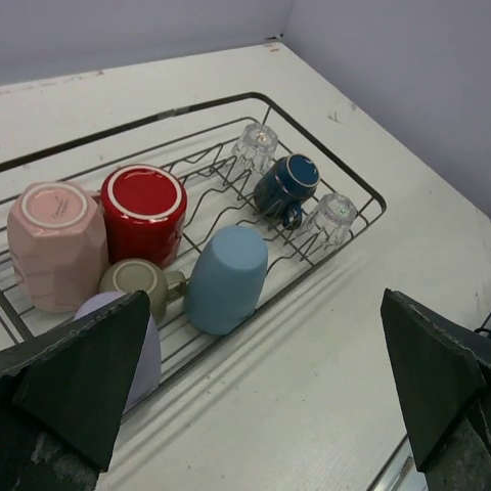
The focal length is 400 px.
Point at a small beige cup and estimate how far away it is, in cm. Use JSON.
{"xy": [129, 275], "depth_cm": 37.2}
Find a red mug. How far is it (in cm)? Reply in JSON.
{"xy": [143, 198], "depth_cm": 38.8}
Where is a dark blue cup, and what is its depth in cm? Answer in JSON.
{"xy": [288, 183], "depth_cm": 49.4}
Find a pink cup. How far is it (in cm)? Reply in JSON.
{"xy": [56, 227], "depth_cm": 31.1}
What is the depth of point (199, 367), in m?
0.42
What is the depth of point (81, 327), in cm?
10.5
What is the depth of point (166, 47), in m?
0.76
